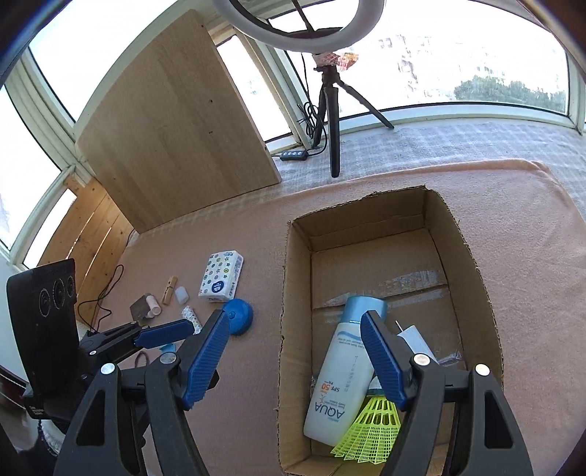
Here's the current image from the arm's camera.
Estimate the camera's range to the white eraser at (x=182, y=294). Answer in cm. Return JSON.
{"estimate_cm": 35.0}
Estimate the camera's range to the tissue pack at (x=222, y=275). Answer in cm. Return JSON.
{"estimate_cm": 30.8}
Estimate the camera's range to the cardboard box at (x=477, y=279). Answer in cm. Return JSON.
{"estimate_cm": 13.7}
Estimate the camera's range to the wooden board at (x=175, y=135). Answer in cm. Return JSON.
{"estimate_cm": 37.6}
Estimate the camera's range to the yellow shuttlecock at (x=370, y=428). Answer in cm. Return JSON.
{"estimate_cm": 12.4}
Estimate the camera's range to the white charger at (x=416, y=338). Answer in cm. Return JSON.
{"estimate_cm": 16.5}
